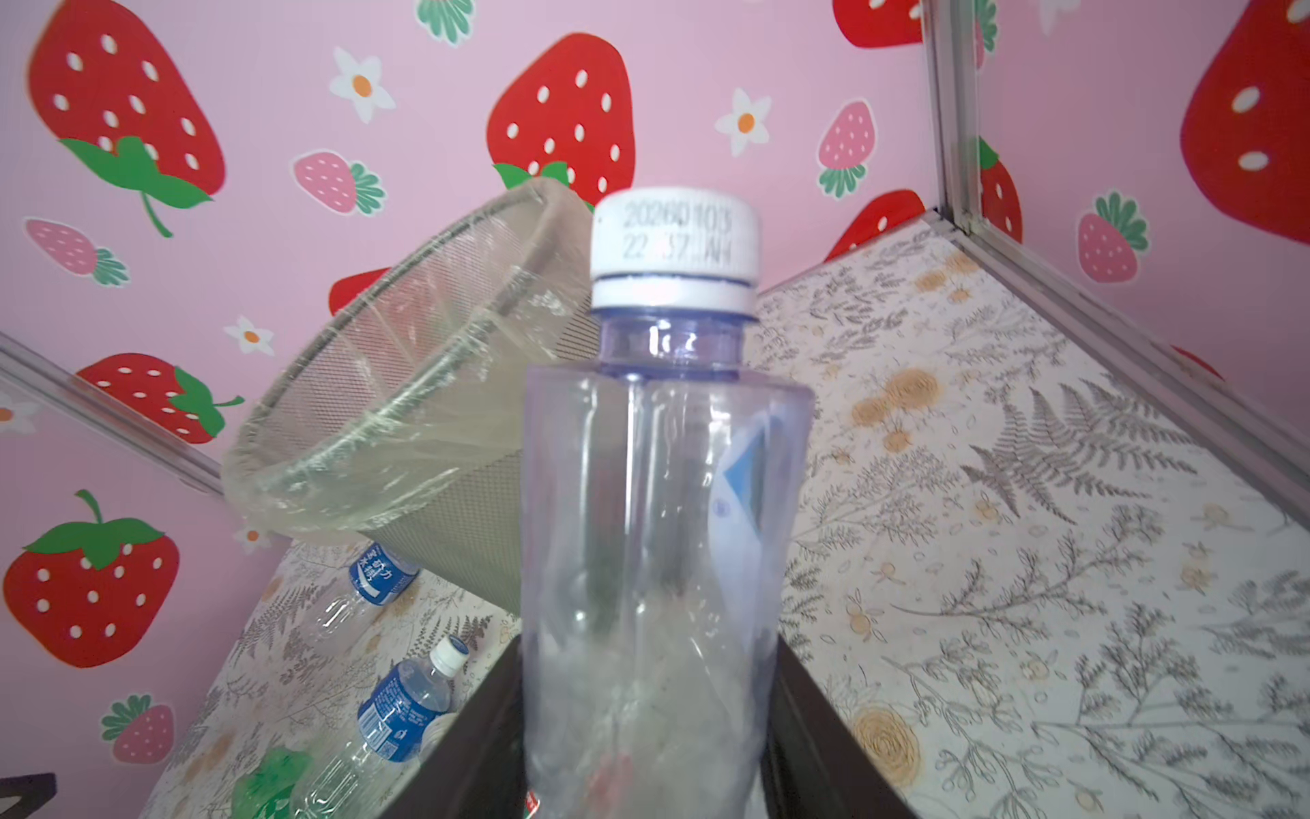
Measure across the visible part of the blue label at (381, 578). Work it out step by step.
Actual span ≈ 6.2 cm
Edge pixels: (358, 560), (400, 593)
Span in pixels = √((400 - 358)² + (593 - 560)²) = 53 px
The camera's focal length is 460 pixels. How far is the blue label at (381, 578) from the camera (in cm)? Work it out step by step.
Depth = focal length · actual span / span in pixels = 460 · 6.2 / 53 = 53.8 cm
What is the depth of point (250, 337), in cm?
66.1
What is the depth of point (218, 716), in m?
0.606
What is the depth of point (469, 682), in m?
0.447
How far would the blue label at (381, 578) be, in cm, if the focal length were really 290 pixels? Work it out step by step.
Depth = focal length · actual span / span in pixels = 290 · 6.2 / 53 = 33.9 cm
